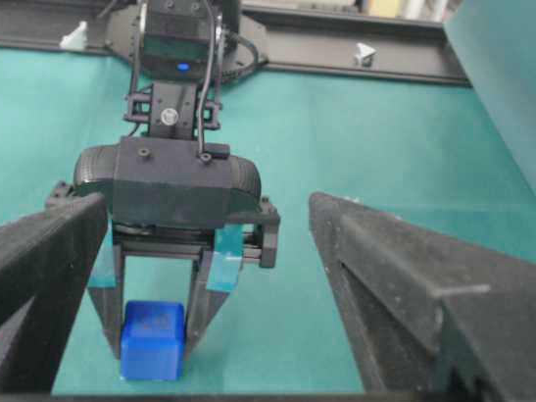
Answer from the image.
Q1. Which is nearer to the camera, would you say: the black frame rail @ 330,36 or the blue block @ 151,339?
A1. the blue block

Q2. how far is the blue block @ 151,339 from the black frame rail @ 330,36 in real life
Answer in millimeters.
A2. around 573 mm

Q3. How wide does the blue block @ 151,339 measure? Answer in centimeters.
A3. around 3.9 cm

